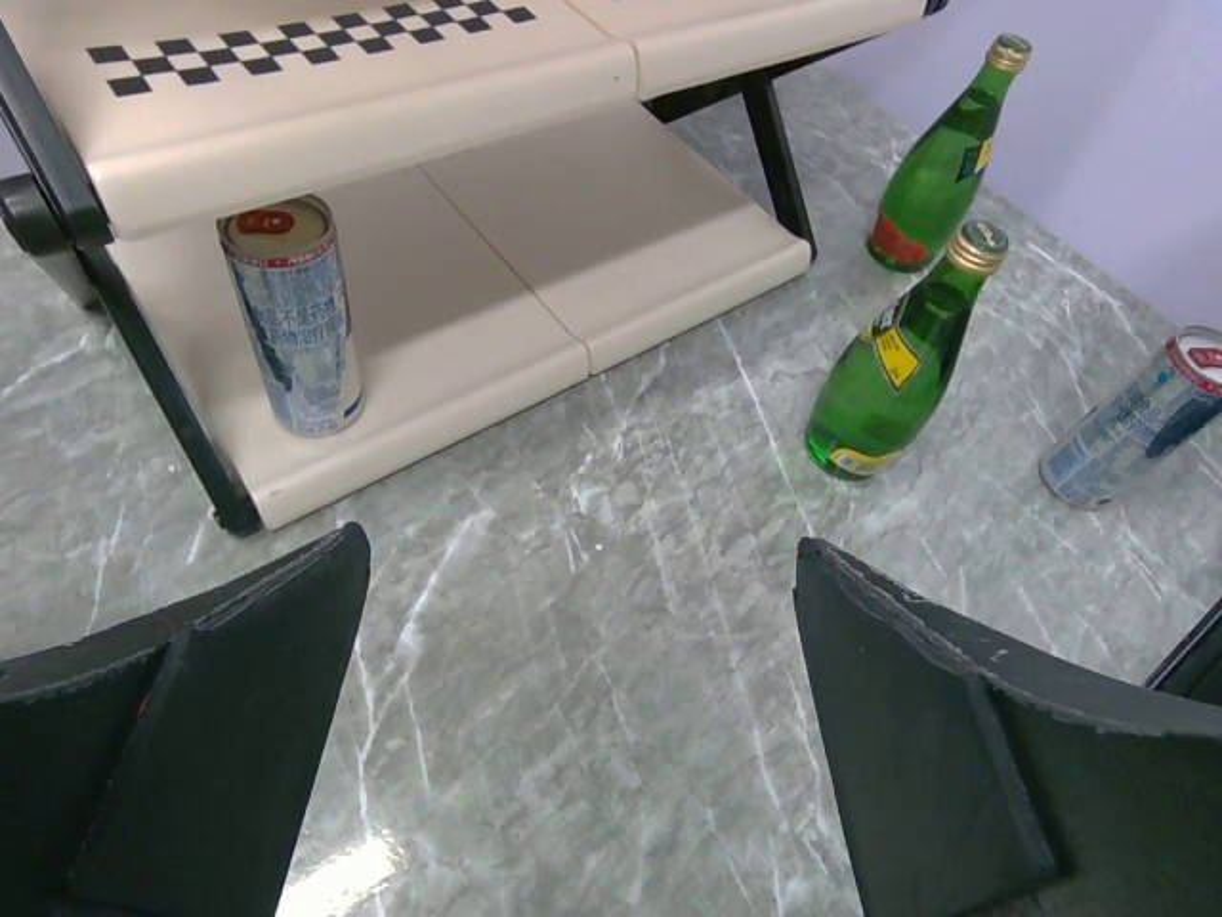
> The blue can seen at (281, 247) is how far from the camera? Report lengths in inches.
The camera is 13.3 in from the blue can seen at (281, 247).
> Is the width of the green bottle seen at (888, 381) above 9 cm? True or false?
false
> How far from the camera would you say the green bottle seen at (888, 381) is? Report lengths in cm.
Close to 43.4 cm.
